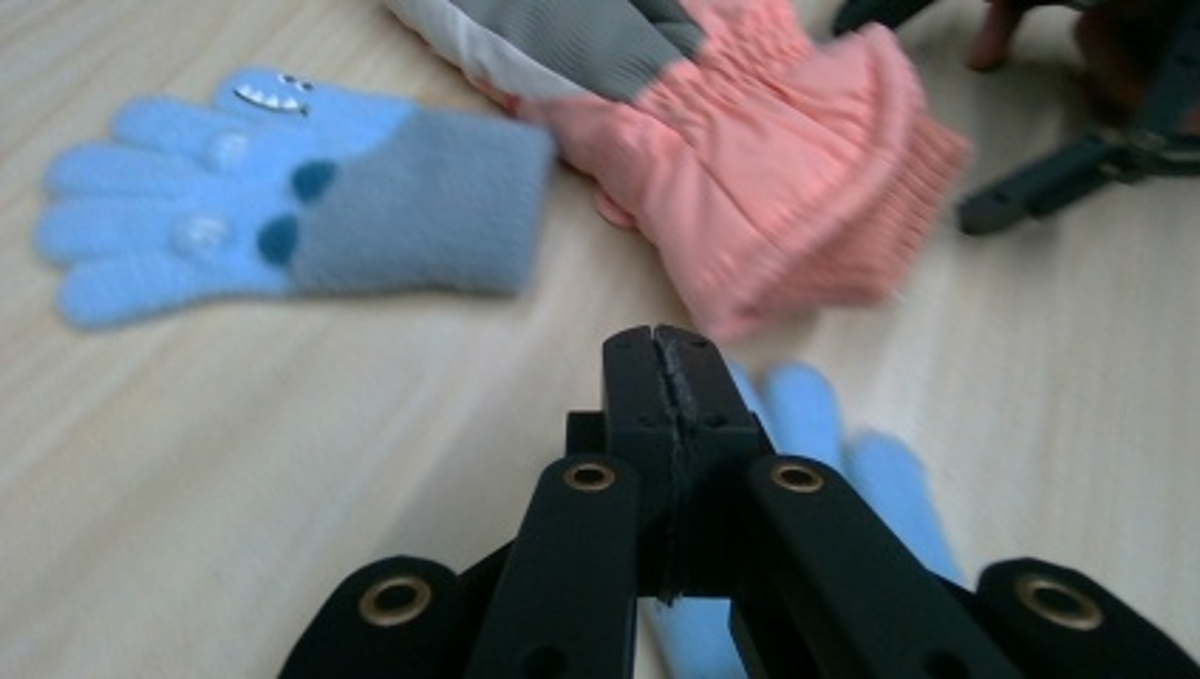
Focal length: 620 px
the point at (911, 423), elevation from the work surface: 0 mm
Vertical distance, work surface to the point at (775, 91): 44 mm
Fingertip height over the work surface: 48 mm
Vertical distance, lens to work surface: 150 mm
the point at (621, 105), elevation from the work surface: 33 mm
